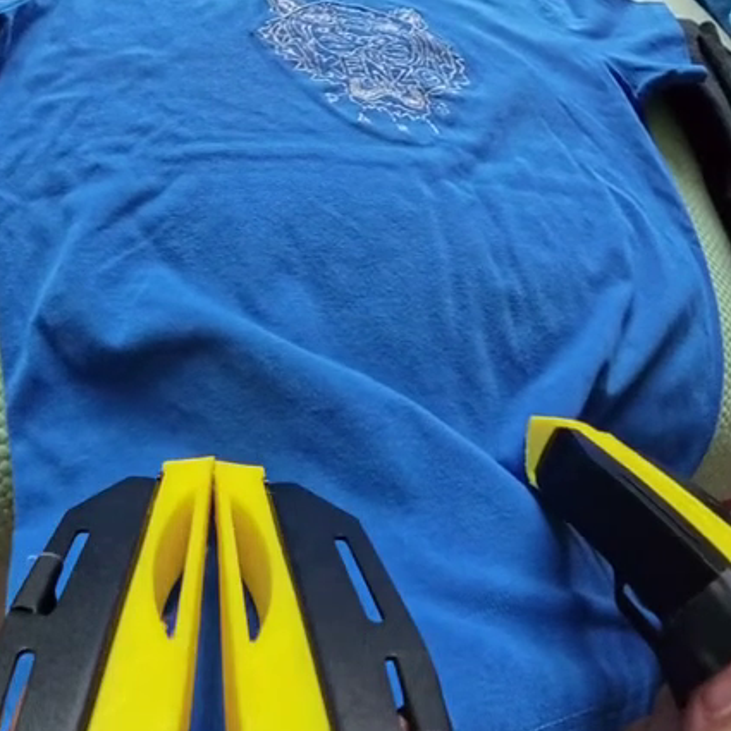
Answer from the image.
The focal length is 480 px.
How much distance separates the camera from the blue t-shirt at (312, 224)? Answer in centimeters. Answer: 23.1 centimeters
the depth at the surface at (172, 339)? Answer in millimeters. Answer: 180 millimeters
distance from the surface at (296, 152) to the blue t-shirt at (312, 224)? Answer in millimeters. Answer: 48 millimeters
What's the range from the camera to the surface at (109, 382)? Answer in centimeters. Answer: 17.3 centimeters
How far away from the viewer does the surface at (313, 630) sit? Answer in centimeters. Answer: 7.4 centimeters
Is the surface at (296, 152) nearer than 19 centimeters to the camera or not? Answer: No
